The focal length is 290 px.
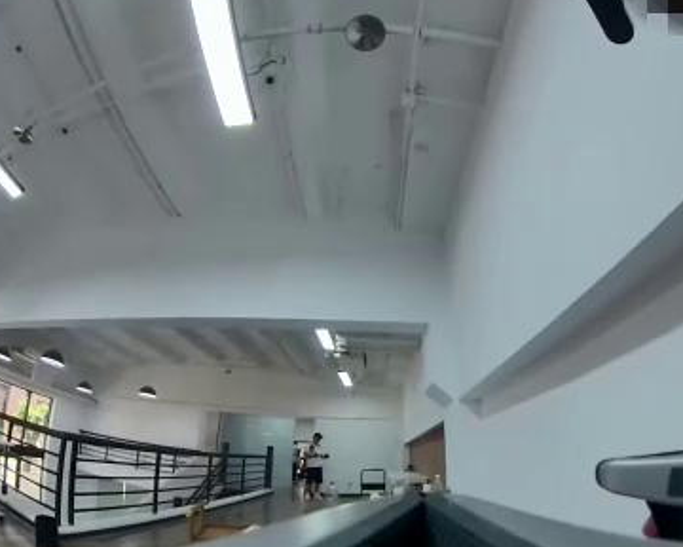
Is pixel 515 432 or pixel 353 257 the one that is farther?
pixel 353 257

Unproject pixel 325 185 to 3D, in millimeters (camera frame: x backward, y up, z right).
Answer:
(-2737, 805, -159)

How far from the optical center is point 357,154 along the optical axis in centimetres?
242.3

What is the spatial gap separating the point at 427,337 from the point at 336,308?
77.6 cm

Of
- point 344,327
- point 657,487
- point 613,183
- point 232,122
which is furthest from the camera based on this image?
point 344,327

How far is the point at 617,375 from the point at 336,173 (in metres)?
2.508

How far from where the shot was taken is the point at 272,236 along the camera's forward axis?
2891 mm

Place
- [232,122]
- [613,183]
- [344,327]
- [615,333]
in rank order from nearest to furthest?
[613,183] → [615,333] → [232,122] → [344,327]

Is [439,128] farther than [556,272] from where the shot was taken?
Yes

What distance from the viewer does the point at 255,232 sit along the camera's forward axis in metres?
2.955

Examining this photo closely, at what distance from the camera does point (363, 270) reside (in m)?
2.529

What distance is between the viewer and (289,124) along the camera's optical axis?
215.7 cm

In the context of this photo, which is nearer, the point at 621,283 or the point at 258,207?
the point at 621,283

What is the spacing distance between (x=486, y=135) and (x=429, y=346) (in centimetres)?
152.7

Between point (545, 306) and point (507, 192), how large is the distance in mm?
654

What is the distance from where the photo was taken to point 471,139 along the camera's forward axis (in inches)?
74.04

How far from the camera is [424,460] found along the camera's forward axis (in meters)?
3.719

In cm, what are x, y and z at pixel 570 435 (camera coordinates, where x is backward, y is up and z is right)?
(-68.0, -54.8, 79.5)

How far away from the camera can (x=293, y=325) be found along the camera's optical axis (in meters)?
2.465

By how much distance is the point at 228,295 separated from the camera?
8.454ft

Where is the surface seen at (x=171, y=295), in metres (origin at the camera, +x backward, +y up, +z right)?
(-2.687, -0.137, -1.601)

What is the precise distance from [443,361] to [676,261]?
5.387ft

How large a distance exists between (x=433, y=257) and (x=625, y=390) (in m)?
2.088
